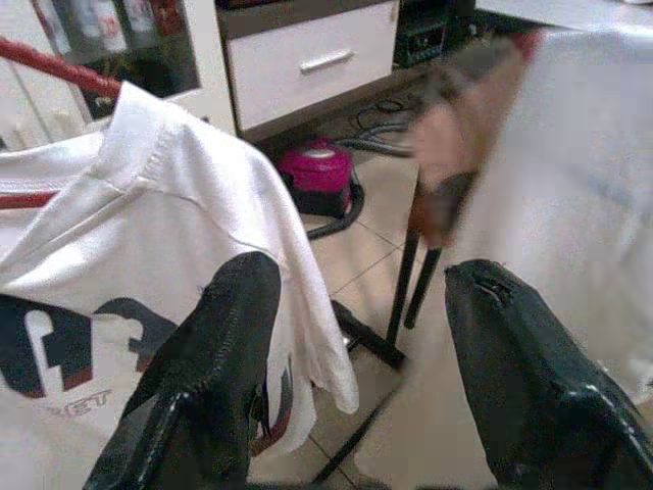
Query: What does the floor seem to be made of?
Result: The floor seems to be made of light-coloured tiles.
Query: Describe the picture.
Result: Two black gripper fingers are in front of a white printed shirt on a red hanger and a blurry white surface, with a pink and black vacuum cleaner, a cabinet and a tiled floor behind.
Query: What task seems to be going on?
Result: A gripper seems to be handling clothes, with a shirt on a red hanger nearby.
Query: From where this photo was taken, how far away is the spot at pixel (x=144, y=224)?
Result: 229 mm
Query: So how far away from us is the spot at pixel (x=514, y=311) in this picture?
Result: 73 mm
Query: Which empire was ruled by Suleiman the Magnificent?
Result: Suleiman the Magnificent ruled the Ottoman Empire.
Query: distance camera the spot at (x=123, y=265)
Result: 237 mm
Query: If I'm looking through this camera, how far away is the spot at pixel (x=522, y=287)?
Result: 81 mm
